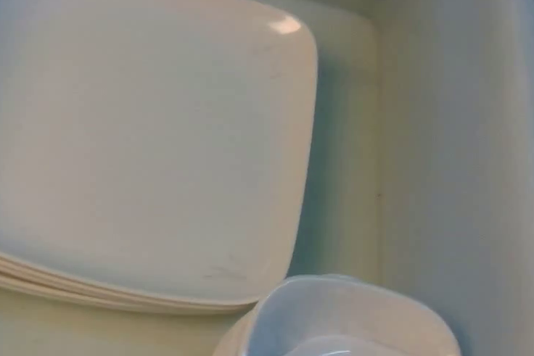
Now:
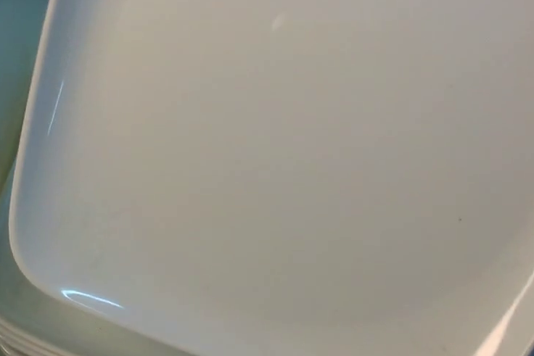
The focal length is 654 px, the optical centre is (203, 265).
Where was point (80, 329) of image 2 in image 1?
[2, 227]
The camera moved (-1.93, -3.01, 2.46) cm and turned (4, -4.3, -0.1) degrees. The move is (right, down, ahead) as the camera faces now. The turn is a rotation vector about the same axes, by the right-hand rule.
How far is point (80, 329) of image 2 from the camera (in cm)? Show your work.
In image 1: (2, 227)
Lens distortion: small
Corrected for the turn = (2, 227) rotated by (-4, 4.3, 0.1) degrees = (55, 273)
Parallax in y = 273 - 329 = -56 px
Pixels from centre = 273 - 265 = 8 px
Depth = (focal length × move down - pixels from centre × move ahead) / parallax = (654 × (-3.01) - 8 × 2.46) / (-56) = (-1968.54 - 19.68) / (-56) = -1988.22 / (-56) = 35.5 cm
